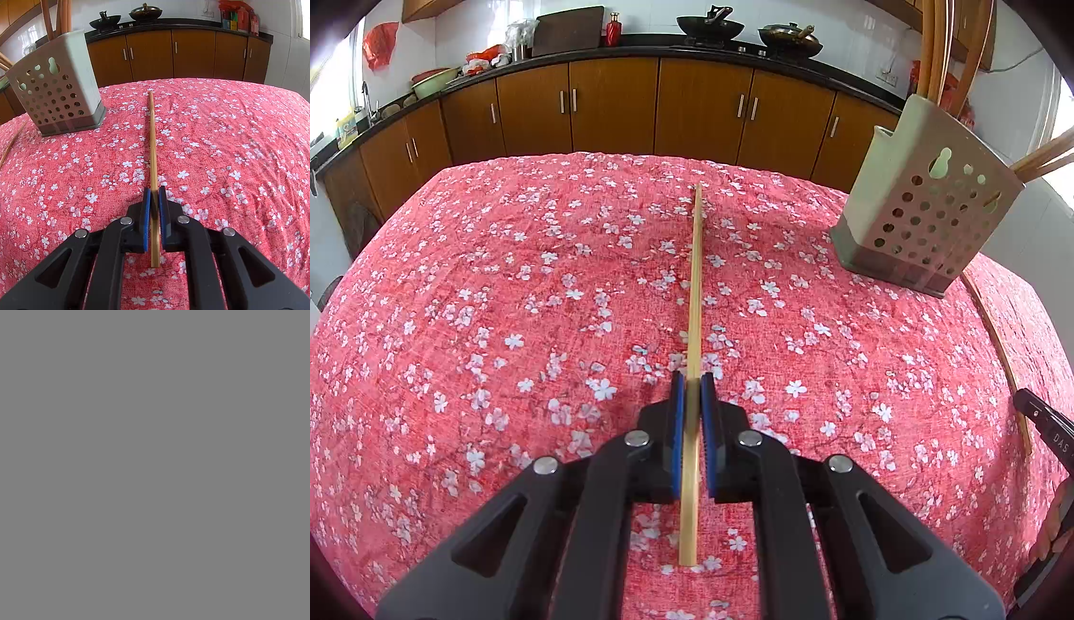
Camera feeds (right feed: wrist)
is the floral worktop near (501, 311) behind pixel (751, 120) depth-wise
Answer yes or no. no
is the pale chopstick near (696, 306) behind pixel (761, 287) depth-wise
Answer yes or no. no
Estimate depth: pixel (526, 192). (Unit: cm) approx. 22.7 cm
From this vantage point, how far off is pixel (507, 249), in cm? approx. 17.8 cm
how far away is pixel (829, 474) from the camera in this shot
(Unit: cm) approx. 5.5 cm
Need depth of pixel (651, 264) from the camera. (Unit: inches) approx. 7.1 in
